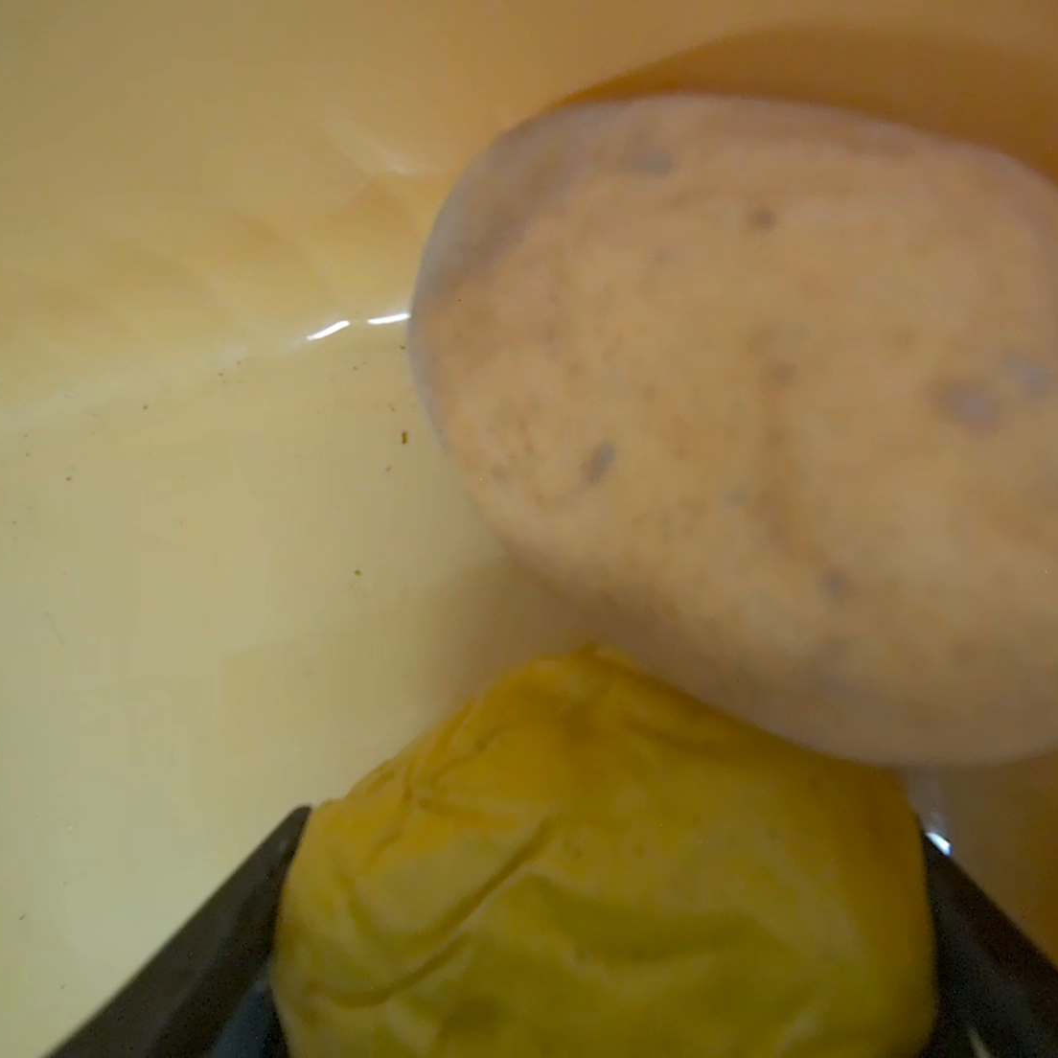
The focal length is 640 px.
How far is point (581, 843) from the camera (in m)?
0.06
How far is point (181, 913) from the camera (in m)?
0.13
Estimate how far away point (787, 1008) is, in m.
0.06
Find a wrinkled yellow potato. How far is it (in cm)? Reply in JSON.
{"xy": [609, 903], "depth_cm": 6.0}
